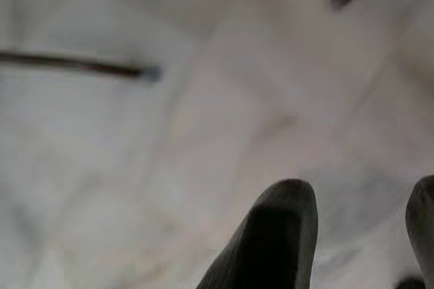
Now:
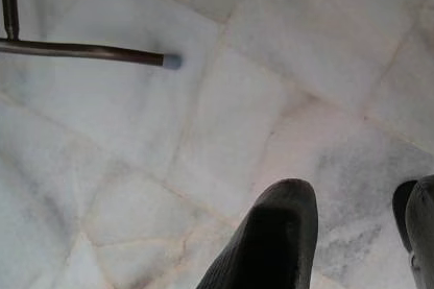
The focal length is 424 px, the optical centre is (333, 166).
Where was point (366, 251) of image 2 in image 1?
[338, 276]
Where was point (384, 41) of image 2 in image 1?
[364, 65]
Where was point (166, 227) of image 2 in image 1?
[138, 243]
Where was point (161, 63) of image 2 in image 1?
[136, 77]
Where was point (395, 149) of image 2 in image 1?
[372, 174]
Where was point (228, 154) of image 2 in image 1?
[204, 172]
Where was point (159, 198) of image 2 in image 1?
[131, 213]
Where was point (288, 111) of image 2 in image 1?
[266, 131]
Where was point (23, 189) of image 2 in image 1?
out of view
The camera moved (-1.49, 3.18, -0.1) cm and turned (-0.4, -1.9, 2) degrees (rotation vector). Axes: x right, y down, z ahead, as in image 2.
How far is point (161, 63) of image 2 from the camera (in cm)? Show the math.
In image 1: (136, 77)
Lens distortion: small
Corrected for the turn = (136, 77) rotated by (0.4, 1.9, -2) degrees = (150, 82)
Shift in y = 82 − 63 = 19 px
Pixels from centre = 82 − 166 = -84 px
Depth = (focal length × move down − pixels from centre × move ahead) ÷ shift = (424 × 3.18 − (-84) × (-0.1)) ÷ 19 = (1348.32 − 8.4) ÷ 19 = 1339.92 ÷ 19 = 70.5 cm
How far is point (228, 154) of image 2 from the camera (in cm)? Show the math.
In image 1: (204, 172)
Lens distortion: small
Corrected for the turn = (204, 172) rotated by (0.4, 1.9, -2) degrees = (219, 173)
Shift in y = 173 − 154 = 19 px
Pixels from centre = 173 − 166 = 7 px
Depth = (focal length × move down − pixels from centre × move ahead) ÷ shift = (424 × 3.18 − 7 × (-0.1)) ÷ 19 = (1348.32 − (-0.7)) ÷ 19 = 1349.02 ÷ 19 = 71.0 cm
